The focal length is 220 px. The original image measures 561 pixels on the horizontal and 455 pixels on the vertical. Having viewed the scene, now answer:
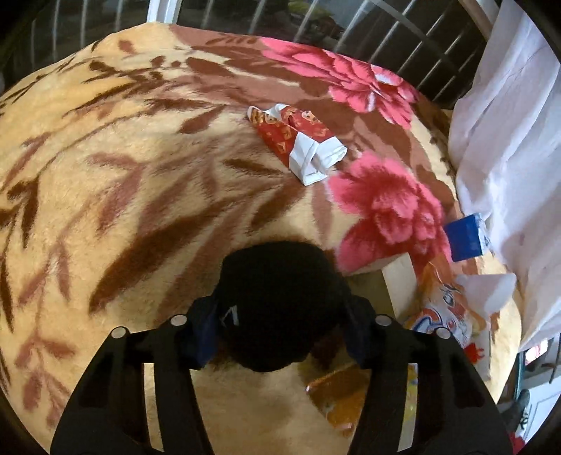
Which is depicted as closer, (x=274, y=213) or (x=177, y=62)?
(x=274, y=213)

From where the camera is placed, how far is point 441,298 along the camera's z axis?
0.109 metres

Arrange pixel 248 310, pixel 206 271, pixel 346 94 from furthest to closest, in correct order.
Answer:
pixel 346 94 > pixel 206 271 > pixel 248 310

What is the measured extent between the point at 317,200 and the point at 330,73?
0.284m

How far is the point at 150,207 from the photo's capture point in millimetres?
112

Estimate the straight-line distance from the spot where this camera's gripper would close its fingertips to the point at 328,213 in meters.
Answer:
0.065

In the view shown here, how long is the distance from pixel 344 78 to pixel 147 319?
0.422m

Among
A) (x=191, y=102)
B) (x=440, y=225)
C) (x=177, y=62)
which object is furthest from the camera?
(x=440, y=225)

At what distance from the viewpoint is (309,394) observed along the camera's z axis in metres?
0.089

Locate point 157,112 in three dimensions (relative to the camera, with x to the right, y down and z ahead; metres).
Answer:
(-0.107, -0.099, 0.144)

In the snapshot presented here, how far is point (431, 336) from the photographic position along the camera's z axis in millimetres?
63

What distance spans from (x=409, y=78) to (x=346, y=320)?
2.424ft

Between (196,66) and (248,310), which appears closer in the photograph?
(248,310)

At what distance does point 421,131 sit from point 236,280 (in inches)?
17.49

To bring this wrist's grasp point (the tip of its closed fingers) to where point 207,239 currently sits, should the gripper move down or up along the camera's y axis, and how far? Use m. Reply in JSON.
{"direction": "up", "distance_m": 0.028}

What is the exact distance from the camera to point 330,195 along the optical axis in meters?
0.169

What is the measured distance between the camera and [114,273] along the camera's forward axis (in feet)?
0.294

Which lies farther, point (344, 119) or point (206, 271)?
point (344, 119)

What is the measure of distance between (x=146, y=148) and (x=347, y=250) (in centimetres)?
16.6

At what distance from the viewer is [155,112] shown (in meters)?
0.143

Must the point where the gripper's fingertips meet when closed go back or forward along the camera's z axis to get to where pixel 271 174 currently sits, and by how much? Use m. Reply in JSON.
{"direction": "forward", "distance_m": 0.025}

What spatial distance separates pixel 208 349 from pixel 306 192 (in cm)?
12.5

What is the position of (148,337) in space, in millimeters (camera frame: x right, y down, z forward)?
(-54, 44, 66)

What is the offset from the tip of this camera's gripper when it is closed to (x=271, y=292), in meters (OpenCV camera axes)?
(-0.004, -0.006, -0.040)

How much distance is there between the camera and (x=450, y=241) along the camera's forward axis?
0.718 ft

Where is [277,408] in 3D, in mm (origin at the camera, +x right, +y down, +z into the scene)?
(-3, 104, 91)

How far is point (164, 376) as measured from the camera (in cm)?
4.8
